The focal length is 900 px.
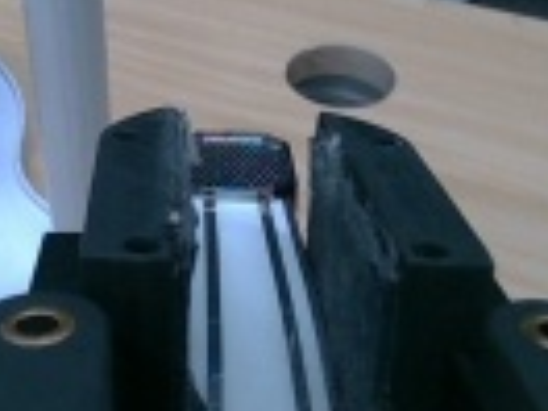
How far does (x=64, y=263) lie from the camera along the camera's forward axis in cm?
8.9

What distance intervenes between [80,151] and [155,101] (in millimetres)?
183

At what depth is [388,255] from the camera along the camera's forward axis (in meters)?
0.082

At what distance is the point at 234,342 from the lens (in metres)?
0.090

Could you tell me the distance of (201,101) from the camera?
395 millimetres

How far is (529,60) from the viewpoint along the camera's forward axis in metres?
0.430

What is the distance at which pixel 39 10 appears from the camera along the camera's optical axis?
0.640ft

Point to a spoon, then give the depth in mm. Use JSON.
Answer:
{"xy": [251, 346], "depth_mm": 89}

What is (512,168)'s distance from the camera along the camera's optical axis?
0.374 m

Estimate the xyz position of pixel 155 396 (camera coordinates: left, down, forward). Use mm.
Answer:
(11, 17, 81)

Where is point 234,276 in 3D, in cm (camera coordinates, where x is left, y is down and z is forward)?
(0.4, 0.7, 9.6)

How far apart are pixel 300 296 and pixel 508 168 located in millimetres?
293

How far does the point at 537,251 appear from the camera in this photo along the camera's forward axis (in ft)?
1.119
